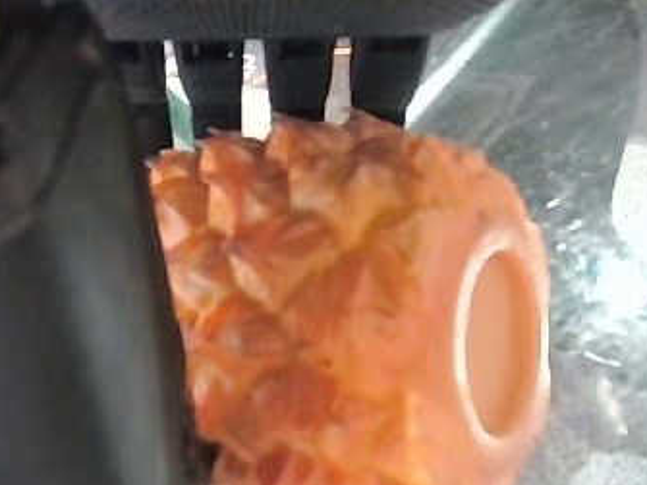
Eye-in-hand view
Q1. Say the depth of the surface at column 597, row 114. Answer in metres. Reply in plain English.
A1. Its depth is about 0.228 m.

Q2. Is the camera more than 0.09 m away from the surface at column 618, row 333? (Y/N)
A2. Y

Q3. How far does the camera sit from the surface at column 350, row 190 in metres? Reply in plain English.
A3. I'd say 0.097 m.

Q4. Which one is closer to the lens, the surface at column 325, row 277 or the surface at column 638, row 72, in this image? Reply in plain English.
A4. The surface at column 325, row 277 is nearer the lens.

